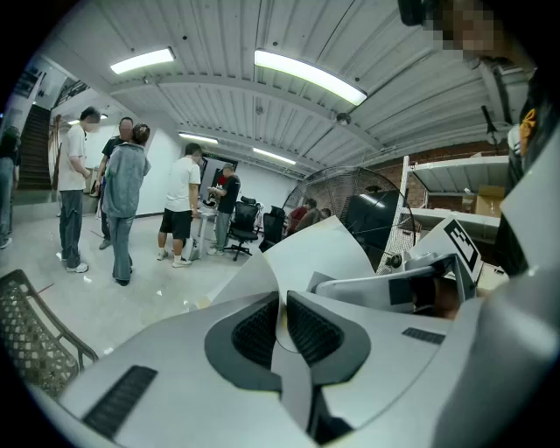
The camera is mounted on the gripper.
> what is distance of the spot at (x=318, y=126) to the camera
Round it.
Roughly 2.2 metres
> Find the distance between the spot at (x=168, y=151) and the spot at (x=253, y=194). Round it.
Roughly 3.2 metres
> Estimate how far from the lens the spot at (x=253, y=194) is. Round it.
Roughly 4.8 metres
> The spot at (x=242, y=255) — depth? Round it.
Roughly 2.6 metres
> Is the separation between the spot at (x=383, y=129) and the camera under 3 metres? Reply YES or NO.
YES
